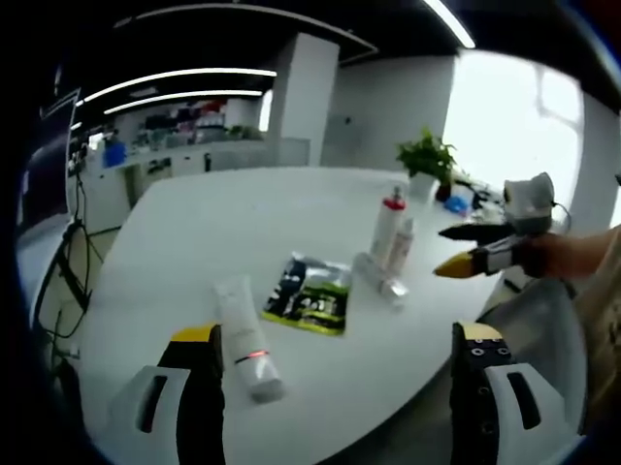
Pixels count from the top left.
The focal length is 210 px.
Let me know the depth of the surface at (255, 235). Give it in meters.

about 0.44 m

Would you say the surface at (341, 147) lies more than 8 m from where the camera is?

no

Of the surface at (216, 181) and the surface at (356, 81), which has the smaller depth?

the surface at (216, 181)

